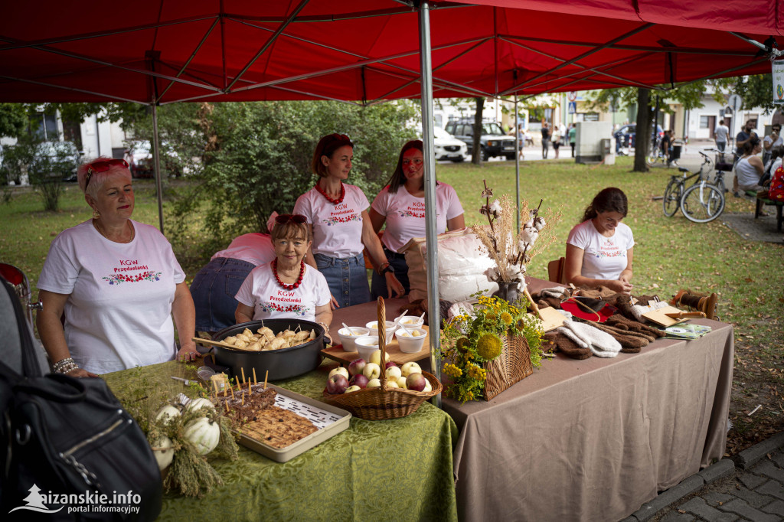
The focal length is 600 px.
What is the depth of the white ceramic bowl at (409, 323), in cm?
263.7
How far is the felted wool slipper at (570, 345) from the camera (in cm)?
275.4
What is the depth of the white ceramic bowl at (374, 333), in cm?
262.3
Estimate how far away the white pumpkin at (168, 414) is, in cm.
162.3
